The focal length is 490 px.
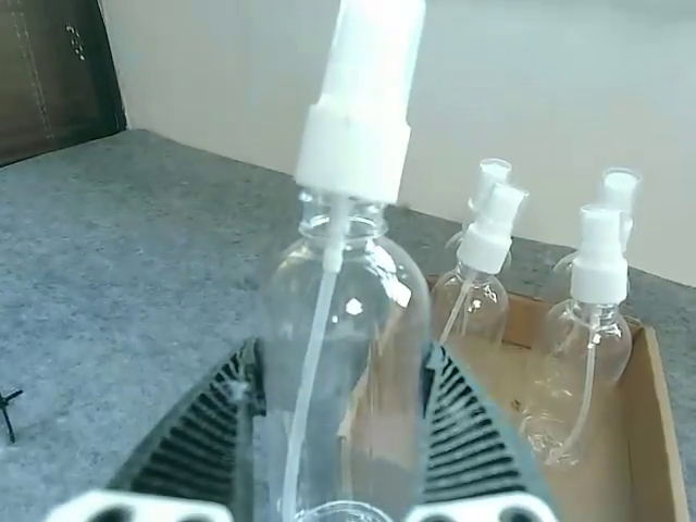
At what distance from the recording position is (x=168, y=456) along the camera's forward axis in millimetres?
82

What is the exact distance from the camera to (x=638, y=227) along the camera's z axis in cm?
41.8

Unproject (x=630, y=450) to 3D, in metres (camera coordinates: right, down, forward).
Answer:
(0.151, 0.106, 0.276)

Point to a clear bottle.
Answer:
[359,325]

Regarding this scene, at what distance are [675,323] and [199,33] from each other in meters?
0.569

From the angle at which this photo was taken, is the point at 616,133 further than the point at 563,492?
Yes

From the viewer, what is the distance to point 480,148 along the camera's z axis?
0.460m

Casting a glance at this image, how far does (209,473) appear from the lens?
8.1cm

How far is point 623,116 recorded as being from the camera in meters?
0.388

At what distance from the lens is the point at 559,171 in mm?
432

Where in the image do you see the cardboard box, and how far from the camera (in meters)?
(653, 435), 0.252 meters

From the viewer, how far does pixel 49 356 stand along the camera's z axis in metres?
0.332

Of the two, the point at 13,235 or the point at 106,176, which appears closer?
the point at 13,235

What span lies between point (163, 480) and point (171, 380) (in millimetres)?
258

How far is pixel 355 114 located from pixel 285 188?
18.83 inches

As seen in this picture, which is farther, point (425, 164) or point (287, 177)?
point (287, 177)

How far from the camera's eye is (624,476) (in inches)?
10.37

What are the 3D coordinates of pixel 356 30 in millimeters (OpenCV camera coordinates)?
(-1, -44, 94)

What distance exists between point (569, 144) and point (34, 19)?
63.4cm
